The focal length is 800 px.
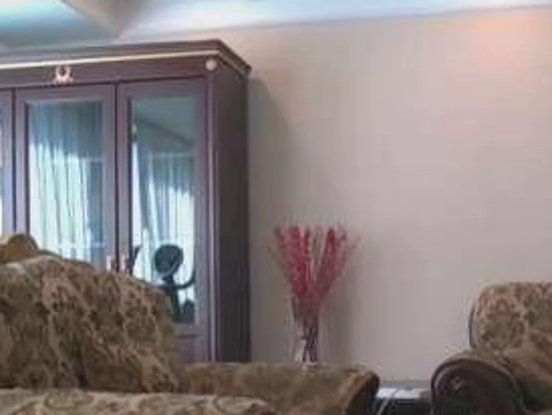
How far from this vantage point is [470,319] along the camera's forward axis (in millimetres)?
3480

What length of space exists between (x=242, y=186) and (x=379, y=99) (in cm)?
79.1

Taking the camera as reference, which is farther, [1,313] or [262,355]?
[262,355]

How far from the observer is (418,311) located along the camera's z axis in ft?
12.296

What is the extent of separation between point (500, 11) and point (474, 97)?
0.433m

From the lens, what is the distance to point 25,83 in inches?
159.46

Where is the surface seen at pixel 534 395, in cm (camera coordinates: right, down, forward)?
(94.6, 68.9, 276.9)

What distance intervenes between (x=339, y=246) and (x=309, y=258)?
0.583ft

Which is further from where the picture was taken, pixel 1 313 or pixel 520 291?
pixel 520 291

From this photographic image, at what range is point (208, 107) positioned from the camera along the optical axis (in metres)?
3.754

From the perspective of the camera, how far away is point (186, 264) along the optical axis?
12.366ft

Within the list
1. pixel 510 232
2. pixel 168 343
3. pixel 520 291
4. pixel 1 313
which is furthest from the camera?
pixel 510 232

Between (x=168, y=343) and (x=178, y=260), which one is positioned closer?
(x=168, y=343)

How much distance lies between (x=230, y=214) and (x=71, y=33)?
1.365m

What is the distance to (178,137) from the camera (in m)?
3.827

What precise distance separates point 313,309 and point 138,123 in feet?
3.850

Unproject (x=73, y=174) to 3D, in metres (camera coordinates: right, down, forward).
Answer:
(-0.930, -0.142, 3.989)

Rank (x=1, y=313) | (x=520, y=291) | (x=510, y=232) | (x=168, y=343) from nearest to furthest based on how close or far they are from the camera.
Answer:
(x=1, y=313) < (x=168, y=343) < (x=520, y=291) < (x=510, y=232)

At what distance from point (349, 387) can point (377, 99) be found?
196.0 centimetres

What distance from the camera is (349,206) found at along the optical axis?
3.923 meters

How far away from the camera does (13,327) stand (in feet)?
6.068

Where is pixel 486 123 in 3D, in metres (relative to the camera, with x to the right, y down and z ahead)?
(1.004, -0.403, 3.763)

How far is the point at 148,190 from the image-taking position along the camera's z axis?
3.863 m
